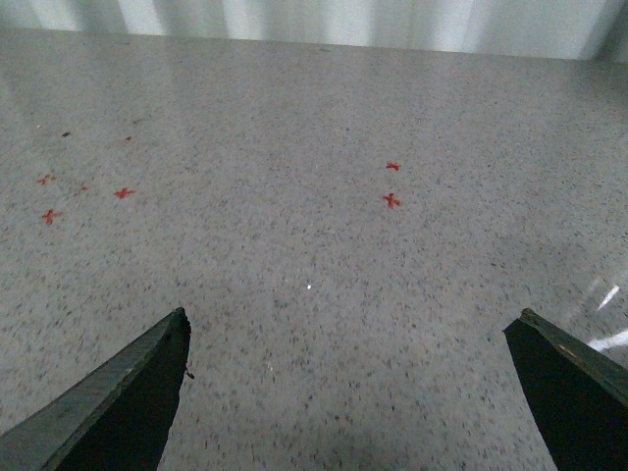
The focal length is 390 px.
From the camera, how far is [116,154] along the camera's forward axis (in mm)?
346

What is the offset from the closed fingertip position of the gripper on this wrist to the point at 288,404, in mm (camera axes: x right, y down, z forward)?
(-20, 57, 86)

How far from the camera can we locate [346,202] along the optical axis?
29.7cm

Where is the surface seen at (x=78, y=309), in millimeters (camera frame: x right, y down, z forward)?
(-137, 40, 227)

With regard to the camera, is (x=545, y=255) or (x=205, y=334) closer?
(x=205, y=334)

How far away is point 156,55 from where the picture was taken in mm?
529

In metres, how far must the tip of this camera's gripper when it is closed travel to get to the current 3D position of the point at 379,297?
0.136

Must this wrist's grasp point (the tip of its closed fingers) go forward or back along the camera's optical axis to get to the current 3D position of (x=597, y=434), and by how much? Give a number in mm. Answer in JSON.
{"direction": "back", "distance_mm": 27}

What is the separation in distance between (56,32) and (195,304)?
1.996 ft

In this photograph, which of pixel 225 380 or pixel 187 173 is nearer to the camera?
pixel 225 380

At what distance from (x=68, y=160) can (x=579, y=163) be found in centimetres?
44.7

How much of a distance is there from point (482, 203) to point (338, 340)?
0.545 ft

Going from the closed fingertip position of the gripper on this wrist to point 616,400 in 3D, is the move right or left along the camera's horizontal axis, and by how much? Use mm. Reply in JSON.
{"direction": "right", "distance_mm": 45}

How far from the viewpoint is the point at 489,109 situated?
41.4 cm

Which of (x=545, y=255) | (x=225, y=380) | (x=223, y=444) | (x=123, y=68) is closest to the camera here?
(x=223, y=444)

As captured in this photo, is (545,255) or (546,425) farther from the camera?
(545,255)

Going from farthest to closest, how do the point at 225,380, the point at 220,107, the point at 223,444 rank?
the point at 220,107, the point at 225,380, the point at 223,444

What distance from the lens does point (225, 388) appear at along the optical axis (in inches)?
7.60

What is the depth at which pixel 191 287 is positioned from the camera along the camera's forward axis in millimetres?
238

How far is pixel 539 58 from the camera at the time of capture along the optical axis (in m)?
0.526

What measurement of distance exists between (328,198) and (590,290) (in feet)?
0.596

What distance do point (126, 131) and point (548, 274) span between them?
377 mm

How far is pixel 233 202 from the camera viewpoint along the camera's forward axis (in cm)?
29.7

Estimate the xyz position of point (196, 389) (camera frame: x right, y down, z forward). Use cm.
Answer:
(-5.8, 7.3, 19.3)

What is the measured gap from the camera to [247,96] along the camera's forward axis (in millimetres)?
433

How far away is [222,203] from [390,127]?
0.187 meters

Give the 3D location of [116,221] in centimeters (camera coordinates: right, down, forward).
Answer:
(-14.3, -1.4, 28.2)
